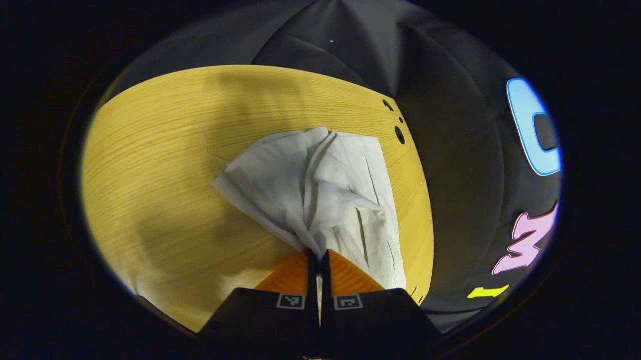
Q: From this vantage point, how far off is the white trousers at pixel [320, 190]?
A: Roughly 16 cm.
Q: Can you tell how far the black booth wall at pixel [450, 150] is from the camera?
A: Roughly 33 cm.
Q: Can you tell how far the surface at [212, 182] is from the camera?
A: Roughly 10 cm.
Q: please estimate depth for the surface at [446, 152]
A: Roughly 35 cm.
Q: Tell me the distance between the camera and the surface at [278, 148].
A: Roughly 14 cm.
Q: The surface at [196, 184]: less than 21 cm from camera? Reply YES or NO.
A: YES.
